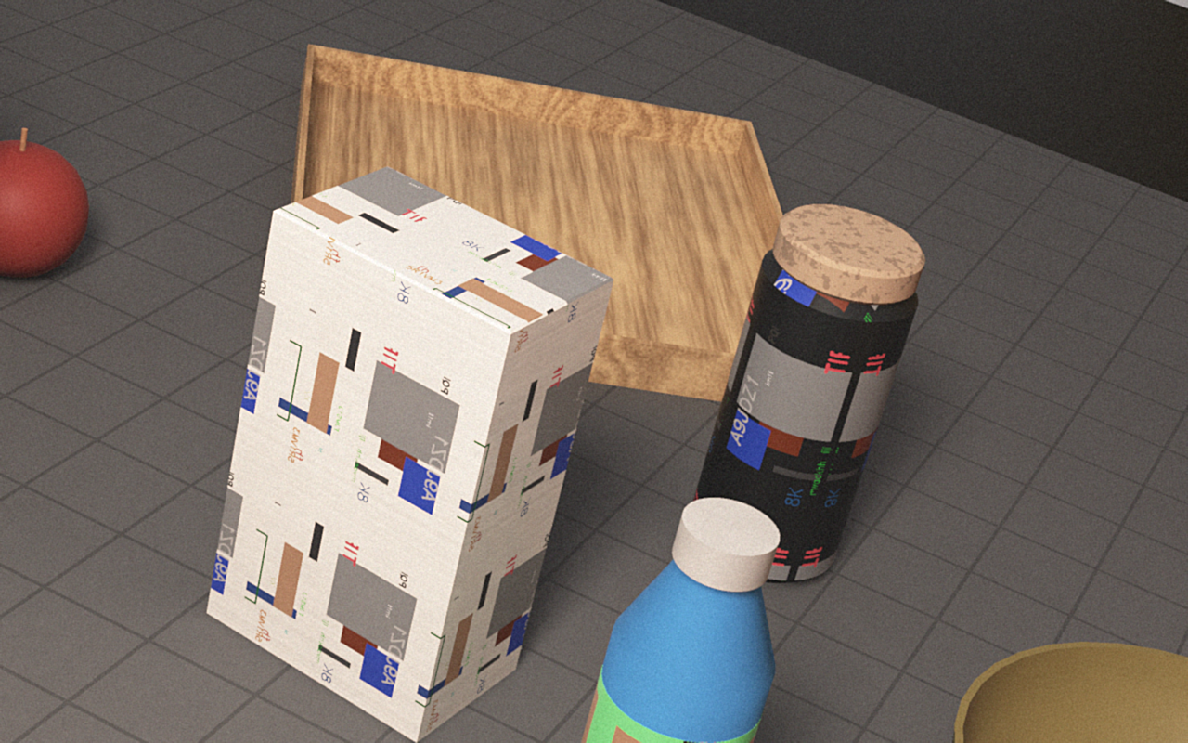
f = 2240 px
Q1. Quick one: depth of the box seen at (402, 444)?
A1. 74.6 cm

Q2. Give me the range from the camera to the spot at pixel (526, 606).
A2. 81.8 cm

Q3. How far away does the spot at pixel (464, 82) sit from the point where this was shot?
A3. 126.9 cm

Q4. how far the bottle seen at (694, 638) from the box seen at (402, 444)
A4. 13.6 cm

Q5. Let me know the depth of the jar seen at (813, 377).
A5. 87.2 cm

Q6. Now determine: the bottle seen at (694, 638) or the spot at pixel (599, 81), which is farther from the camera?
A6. The spot at pixel (599, 81)

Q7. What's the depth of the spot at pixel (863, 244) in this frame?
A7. 87.3 cm

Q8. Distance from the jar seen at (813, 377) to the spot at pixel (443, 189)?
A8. 36.2 cm

